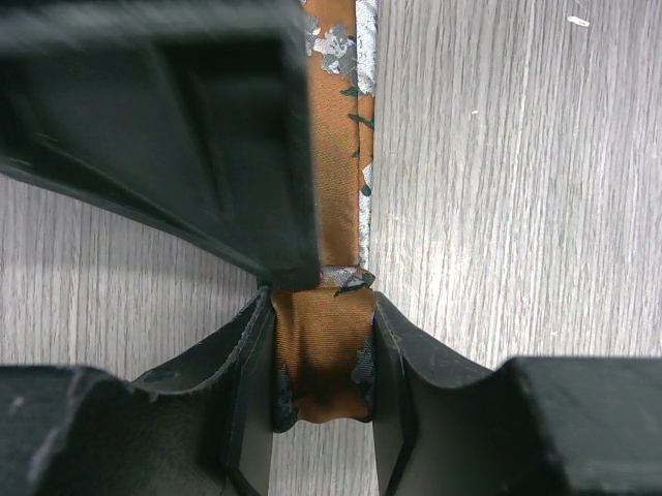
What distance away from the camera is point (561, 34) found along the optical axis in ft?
0.511

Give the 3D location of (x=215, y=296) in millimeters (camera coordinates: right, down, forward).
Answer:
(-44, 17, 154)

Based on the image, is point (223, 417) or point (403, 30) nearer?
point (223, 417)

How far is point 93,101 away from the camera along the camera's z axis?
72 millimetres

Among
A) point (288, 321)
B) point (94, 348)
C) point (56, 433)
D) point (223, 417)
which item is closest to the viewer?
point (56, 433)

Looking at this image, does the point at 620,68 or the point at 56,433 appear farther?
the point at 620,68

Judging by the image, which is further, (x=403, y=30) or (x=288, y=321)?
(x=403, y=30)

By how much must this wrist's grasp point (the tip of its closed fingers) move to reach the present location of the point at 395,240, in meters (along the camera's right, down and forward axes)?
(0.028, -0.022, 0.007)

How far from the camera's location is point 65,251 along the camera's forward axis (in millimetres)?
151

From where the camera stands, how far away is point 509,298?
0.158m

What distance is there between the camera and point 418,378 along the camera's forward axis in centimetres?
6.8

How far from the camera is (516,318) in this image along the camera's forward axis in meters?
0.159

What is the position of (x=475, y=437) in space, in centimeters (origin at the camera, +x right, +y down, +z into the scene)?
(1.7, 2.3, 4.9)

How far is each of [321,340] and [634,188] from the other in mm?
138

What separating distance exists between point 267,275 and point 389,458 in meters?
0.055

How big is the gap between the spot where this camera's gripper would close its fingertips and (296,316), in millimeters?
26

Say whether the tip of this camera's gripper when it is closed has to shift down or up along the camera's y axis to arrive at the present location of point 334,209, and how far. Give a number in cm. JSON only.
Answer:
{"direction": "up", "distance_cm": 3.2}

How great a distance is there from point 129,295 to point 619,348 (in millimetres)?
193

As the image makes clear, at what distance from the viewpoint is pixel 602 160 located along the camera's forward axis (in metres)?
0.158

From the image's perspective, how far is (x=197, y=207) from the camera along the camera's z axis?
0.093 meters

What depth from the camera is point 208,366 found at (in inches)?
3.08

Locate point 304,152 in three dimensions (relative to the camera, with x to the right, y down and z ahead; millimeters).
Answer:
(-6, -20, 82)

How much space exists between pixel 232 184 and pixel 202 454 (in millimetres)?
53

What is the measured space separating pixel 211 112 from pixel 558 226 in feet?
0.457

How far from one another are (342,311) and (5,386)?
0.096 m

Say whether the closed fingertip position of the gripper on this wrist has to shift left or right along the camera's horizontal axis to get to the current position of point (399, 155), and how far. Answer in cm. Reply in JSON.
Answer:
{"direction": "right", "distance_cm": 2.9}

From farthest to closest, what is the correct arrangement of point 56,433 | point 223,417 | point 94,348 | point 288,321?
point 94,348
point 288,321
point 223,417
point 56,433
